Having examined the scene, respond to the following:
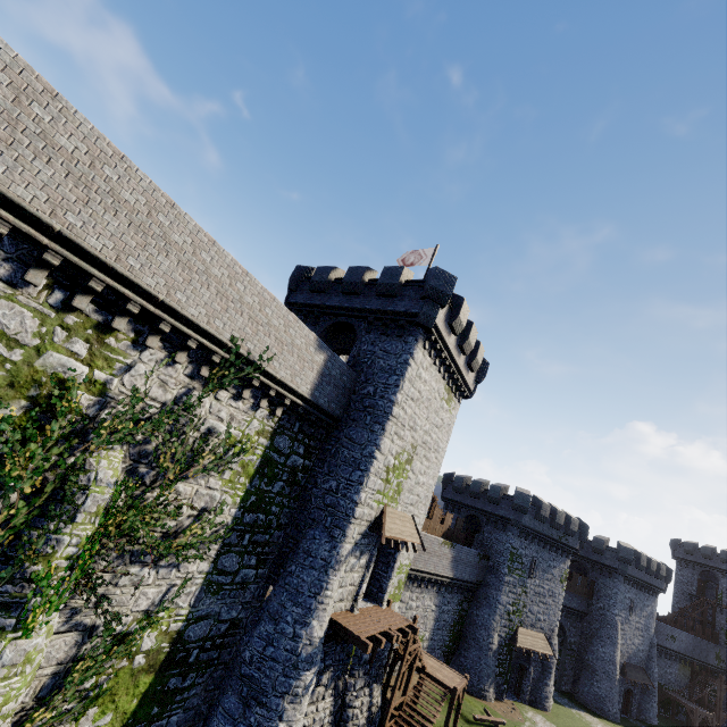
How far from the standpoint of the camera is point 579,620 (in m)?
43.0

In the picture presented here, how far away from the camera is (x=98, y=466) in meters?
9.84

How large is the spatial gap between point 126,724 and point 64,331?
13.0 metres

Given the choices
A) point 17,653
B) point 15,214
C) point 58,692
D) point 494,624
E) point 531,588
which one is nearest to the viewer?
point 15,214

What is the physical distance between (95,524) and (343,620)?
11.0 metres

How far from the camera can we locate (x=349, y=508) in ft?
53.5

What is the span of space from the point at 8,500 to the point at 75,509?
137 centimetres

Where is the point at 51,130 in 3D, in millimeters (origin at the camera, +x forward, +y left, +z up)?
(7895, 6772, 5070)

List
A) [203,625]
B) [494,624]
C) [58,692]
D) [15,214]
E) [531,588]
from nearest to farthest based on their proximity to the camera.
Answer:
[15,214]
[58,692]
[203,625]
[494,624]
[531,588]

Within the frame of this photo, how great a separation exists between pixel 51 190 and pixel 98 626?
12.0m

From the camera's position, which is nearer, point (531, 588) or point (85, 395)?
point (85, 395)

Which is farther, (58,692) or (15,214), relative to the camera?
(58,692)

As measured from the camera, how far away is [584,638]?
42.4 m

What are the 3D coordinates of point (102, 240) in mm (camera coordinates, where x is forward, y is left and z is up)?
(8969, 6432, 3041)

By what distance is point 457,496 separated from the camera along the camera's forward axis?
135ft

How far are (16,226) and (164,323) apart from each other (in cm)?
371

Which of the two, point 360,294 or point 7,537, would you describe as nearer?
point 7,537

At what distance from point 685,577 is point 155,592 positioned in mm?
80621

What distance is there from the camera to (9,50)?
721 cm

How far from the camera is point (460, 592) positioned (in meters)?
32.6

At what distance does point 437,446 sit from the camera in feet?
77.9

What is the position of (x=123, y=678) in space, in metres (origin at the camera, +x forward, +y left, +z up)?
(11.65, 7.70, -10.10)

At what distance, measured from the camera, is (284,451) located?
16.2m
